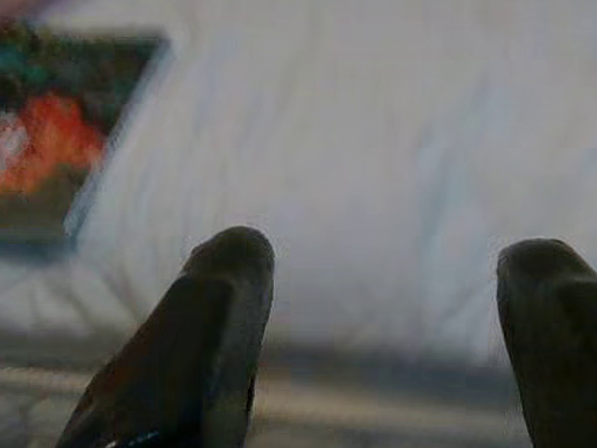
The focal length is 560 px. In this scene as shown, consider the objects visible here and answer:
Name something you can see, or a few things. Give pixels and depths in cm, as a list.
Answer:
- book (11, 139): 36.6 cm

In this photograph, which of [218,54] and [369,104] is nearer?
[369,104]

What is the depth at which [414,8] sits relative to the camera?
49.7cm

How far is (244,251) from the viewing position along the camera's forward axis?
0.09 meters

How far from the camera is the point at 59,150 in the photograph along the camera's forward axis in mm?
357

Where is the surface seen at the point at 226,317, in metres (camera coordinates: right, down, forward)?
(-0.009, 0.012, 0.071)

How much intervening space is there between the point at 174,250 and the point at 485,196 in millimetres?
175

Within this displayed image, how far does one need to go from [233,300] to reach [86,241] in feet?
0.88

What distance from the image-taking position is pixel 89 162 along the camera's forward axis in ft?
1.15

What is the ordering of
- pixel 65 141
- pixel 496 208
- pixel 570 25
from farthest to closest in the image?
pixel 570 25 → pixel 65 141 → pixel 496 208

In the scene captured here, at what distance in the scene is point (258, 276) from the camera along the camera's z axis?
9.5 cm

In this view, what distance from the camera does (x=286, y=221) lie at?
30.9 centimetres

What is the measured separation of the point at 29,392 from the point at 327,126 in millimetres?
240

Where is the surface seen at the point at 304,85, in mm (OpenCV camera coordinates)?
(4, -100, 404)

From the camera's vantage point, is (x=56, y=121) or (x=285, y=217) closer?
(x=285, y=217)

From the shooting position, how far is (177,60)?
0.45 meters

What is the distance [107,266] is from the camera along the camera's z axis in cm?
31.4

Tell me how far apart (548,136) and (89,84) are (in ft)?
1.03
